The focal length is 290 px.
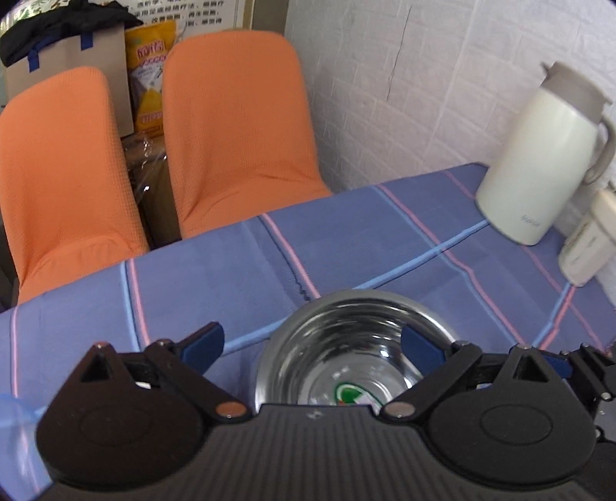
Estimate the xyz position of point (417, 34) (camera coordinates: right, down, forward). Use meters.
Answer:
(0.217, -0.480, 0.456)

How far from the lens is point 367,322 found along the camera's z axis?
191 millimetres

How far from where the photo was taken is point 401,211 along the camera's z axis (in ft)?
1.099

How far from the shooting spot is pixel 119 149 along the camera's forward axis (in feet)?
1.508

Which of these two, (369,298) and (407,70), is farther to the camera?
(407,70)

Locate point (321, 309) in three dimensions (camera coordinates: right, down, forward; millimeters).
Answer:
(3, 34, 182)

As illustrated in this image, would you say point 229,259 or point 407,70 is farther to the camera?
point 407,70

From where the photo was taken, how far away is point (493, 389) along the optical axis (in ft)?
0.200

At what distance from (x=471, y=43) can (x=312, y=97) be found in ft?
2.012

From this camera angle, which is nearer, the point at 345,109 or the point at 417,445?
the point at 417,445

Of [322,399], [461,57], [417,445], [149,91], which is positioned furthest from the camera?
[149,91]

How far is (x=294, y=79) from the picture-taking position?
627mm

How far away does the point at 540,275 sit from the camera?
300mm

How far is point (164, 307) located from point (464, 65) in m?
0.612

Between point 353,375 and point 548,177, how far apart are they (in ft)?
1.089

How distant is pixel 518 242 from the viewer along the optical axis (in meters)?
0.336

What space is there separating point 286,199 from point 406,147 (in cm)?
32.4

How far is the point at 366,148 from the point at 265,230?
0.570m

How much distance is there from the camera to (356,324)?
0.622 ft

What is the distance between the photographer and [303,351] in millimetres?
171

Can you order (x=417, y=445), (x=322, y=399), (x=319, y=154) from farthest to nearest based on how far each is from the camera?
(x=319, y=154) > (x=322, y=399) > (x=417, y=445)

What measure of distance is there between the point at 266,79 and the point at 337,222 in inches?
19.94

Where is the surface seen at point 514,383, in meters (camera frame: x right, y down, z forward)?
(0.055, 0.036, 0.061)
